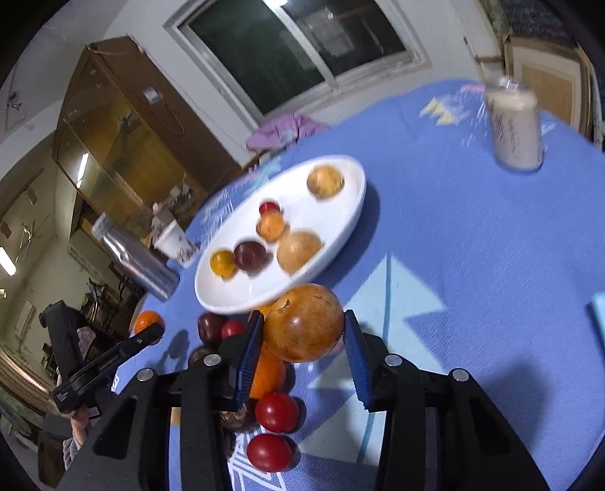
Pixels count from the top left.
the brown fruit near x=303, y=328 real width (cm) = 4.4
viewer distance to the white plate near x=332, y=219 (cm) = 25.6
